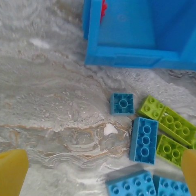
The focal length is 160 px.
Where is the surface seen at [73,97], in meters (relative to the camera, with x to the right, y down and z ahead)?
(-0.038, 0.000, 0.250)

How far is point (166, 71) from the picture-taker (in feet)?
0.971

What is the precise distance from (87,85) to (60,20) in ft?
0.421

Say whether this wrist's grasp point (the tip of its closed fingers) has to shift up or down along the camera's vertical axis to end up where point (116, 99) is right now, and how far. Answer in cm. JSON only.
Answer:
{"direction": "up", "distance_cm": 3.2}

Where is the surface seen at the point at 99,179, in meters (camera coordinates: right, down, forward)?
(0.003, 0.115, 0.227)

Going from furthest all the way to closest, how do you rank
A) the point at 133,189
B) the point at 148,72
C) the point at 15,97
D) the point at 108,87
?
1. the point at 148,72
2. the point at 108,87
3. the point at 15,97
4. the point at 133,189

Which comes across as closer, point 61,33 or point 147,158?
point 147,158

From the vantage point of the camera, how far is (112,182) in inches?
8.64

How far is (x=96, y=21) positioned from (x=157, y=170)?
231 mm

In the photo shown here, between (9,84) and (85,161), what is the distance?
0.158 m

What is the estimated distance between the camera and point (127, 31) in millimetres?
299

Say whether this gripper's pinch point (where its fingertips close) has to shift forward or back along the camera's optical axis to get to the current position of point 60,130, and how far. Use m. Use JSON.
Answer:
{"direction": "forward", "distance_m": 0.141}

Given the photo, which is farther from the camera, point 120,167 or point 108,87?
point 108,87

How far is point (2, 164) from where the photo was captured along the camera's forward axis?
0.241 feet

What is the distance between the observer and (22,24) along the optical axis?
0.267 metres

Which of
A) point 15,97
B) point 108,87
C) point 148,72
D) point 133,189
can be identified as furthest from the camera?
point 148,72

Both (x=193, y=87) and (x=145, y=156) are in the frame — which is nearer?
(x=145, y=156)

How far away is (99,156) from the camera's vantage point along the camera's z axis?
0.234m

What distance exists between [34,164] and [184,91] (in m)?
0.276

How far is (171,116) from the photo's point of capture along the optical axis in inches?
9.80

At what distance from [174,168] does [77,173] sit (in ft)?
0.504

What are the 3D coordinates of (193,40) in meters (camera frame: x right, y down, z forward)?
(0.133, -0.080, 0.217)

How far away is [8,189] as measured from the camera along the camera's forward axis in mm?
78

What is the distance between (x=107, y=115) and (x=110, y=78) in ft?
0.208

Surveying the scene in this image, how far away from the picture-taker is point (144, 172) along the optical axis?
0.739 ft

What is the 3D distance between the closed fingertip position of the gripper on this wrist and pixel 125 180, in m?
0.147

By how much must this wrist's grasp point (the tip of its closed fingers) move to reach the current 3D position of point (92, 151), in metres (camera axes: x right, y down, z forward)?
(-0.012, 0.042, 0.142)
